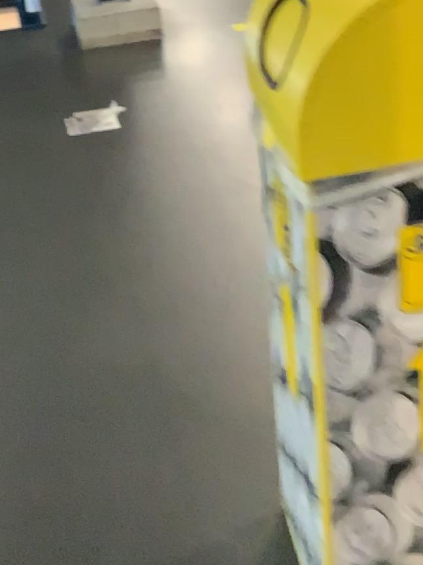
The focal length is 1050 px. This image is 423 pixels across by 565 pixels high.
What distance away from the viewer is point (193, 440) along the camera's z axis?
221 cm

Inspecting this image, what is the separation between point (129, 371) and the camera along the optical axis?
245cm

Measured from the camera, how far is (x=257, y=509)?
201cm

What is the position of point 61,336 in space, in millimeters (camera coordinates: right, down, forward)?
(-370, 133, 2607)

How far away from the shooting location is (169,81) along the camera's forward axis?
4.18m

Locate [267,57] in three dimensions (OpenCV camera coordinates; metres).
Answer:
(0.08, -0.31, 1.44)

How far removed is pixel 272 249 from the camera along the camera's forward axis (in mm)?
1630

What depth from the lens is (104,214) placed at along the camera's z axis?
3180 mm

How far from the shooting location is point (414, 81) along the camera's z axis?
1.12m

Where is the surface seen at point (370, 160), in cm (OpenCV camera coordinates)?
(19, -15, 128)

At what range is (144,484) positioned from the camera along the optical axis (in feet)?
6.91

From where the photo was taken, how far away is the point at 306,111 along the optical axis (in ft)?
4.58
